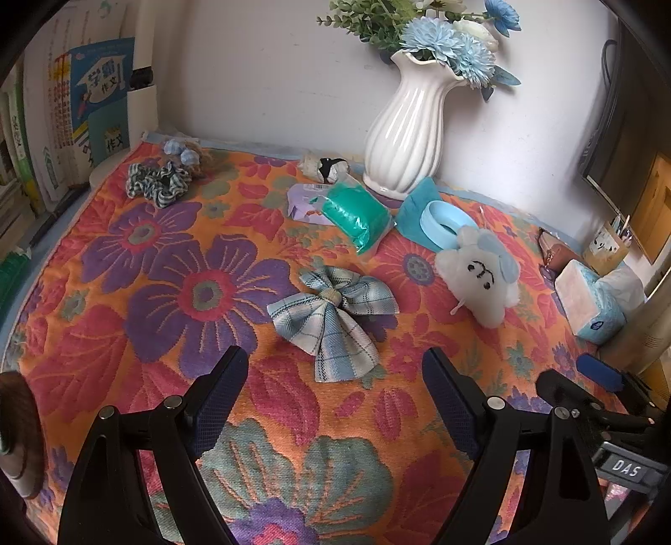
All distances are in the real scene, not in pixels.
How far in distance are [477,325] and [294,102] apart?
0.358 meters

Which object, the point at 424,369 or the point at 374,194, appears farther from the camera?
the point at 374,194

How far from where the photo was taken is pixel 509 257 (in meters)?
0.182

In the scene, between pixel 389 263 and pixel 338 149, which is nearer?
pixel 389 263

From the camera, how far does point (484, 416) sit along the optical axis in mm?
62

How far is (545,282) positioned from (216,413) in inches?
14.56

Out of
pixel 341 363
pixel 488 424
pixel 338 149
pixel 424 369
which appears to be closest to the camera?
pixel 488 424

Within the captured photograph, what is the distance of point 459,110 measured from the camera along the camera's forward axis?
0.998 ft

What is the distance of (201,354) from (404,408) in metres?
0.115

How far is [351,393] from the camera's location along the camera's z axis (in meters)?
0.129

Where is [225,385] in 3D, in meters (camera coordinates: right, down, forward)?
(-0.040, 0.039, 0.084)

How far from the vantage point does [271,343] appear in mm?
139

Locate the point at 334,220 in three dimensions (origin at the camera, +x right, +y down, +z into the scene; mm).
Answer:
(2, -45, 190)

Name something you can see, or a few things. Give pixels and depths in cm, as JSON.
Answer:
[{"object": "white plush toy", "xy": [482, 276], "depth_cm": 17.5}, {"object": "striped scrunchie", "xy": [157, 184], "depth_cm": 19.2}, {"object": "green packet", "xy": [357, 211], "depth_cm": 18.4}, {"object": "teal cloth", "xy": [420, 209], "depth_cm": 25.6}, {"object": "white ribbed vase", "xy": [403, 130], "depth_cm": 22.7}, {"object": "blue plaid bow", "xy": [331, 316], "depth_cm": 14.1}]

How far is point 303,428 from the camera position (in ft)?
0.363

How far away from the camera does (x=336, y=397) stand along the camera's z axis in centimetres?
12.6

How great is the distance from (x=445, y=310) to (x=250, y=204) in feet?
0.622

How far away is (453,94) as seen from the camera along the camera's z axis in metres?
0.287
